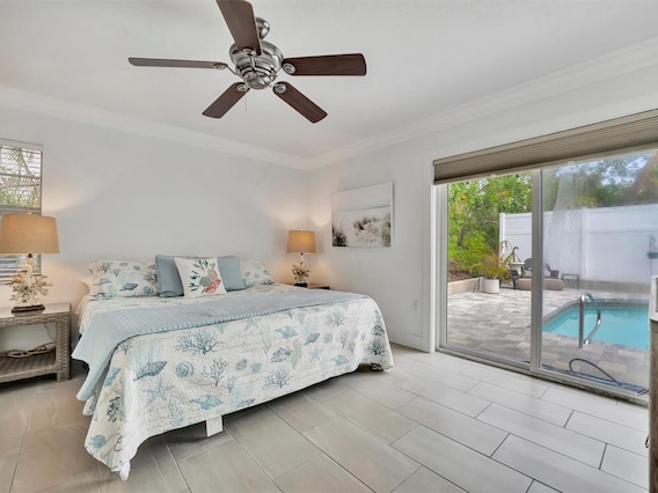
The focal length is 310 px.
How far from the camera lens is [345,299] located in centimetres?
269

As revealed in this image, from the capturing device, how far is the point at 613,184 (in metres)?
2.35

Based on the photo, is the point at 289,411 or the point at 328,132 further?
the point at 328,132

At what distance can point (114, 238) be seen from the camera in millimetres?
3166

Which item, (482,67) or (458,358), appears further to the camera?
(458,358)

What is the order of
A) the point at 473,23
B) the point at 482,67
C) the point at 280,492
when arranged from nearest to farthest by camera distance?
the point at 280,492, the point at 473,23, the point at 482,67

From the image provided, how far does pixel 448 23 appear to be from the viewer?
1836 millimetres

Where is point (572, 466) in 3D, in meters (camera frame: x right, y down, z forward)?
(1.24, 1.12, 1.56)

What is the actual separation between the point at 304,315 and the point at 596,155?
2.44 m

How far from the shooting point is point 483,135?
284 centimetres

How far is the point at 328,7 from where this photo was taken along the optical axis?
1.72 m

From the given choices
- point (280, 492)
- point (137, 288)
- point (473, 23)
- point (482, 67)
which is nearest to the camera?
point (280, 492)

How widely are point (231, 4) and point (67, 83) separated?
2.21 metres

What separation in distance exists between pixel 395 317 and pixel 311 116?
2392mm

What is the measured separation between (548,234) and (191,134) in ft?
12.5

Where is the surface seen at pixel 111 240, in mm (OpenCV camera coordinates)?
(-2215, -66, 3153)

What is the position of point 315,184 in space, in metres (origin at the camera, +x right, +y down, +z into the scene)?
(-0.20, -0.94, 4.67)

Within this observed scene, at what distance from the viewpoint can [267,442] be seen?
1.78 meters

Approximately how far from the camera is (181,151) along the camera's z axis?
11.7 ft

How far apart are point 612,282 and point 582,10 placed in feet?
6.21

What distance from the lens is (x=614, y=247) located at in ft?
7.71

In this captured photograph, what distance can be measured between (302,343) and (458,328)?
195 centimetres

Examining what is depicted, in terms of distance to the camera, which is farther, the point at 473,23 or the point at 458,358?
the point at 458,358
